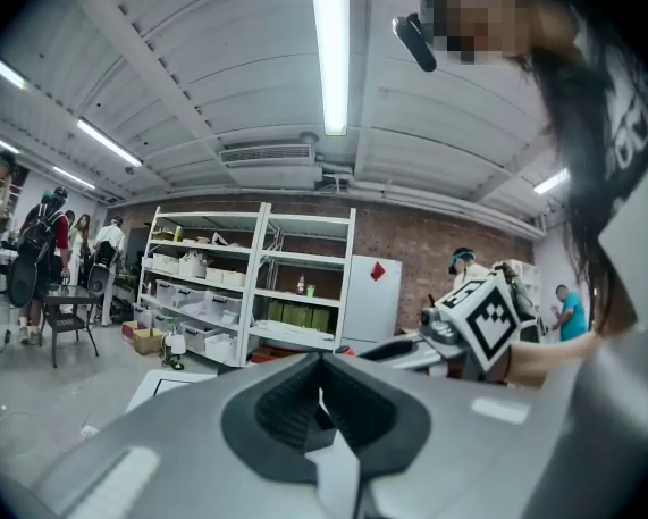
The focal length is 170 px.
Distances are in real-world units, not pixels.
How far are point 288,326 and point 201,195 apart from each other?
3.022 meters

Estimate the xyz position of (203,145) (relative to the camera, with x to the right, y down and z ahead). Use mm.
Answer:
(-1589, -1558, 1782)

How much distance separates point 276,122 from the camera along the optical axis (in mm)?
1708

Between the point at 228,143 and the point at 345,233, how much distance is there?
6.963 ft

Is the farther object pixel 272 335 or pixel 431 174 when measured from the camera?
pixel 431 174

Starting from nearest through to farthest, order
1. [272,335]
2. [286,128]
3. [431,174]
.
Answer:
1. [272,335]
2. [286,128]
3. [431,174]

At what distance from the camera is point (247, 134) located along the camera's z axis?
188.4 centimetres

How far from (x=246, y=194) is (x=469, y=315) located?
3210mm

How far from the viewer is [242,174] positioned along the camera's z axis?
89.01 inches

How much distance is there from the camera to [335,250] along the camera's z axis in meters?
2.413

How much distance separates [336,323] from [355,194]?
5.748ft

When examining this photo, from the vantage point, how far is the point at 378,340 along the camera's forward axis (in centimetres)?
160.7

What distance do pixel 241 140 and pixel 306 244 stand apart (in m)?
1.768

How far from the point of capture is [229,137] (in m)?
1.917

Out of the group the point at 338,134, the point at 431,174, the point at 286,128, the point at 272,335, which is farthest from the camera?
the point at 431,174

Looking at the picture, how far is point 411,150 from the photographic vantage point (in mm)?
1879

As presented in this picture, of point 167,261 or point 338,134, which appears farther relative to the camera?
point 167,261

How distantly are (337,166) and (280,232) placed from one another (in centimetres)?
120.8

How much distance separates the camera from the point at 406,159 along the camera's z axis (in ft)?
6.711

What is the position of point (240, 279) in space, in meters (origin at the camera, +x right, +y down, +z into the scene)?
(-0.923, 0.219, 1.748)

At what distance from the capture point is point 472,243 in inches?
92.59

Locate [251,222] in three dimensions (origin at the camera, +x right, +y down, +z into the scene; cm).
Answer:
(-93.4, -49.4, 208.9)
